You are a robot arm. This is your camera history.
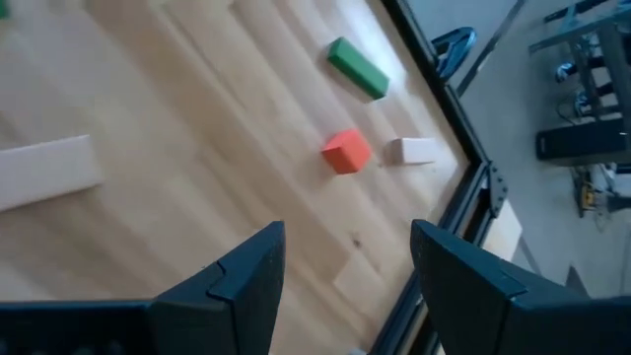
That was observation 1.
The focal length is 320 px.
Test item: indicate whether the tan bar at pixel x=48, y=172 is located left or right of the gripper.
left
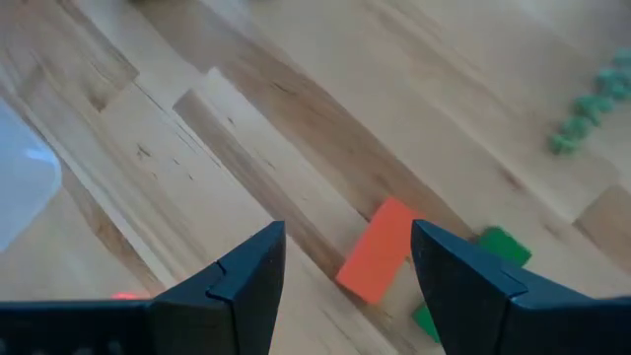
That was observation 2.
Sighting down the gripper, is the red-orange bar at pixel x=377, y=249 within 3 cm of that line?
no
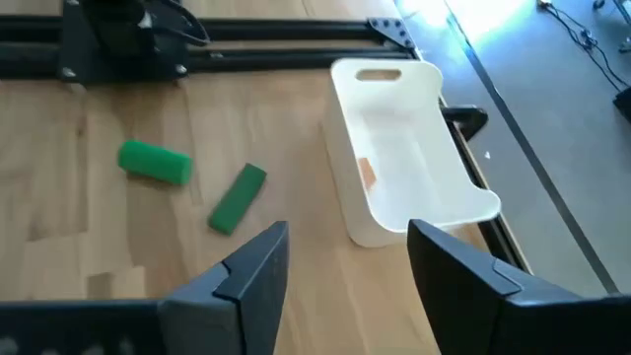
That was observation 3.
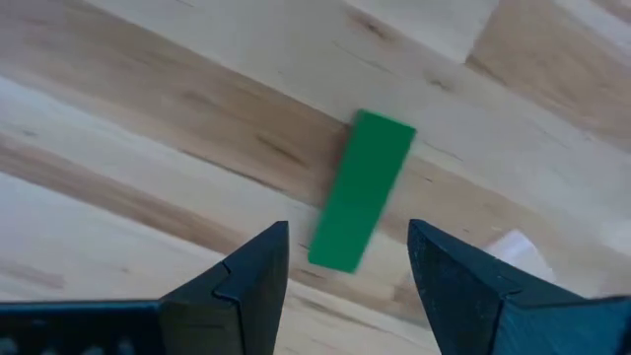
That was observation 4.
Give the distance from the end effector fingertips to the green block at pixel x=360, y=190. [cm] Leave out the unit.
4.1
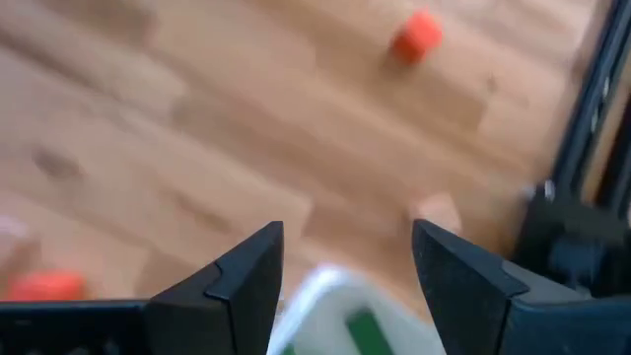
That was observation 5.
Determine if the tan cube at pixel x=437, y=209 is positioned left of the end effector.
no
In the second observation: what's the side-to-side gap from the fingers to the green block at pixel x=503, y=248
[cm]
9.8 right
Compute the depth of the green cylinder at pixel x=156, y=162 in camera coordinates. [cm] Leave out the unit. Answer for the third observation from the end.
30.6
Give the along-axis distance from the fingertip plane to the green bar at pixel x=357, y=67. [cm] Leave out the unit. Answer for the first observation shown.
26.1
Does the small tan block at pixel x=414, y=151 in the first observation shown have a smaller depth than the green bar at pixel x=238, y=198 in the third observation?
no
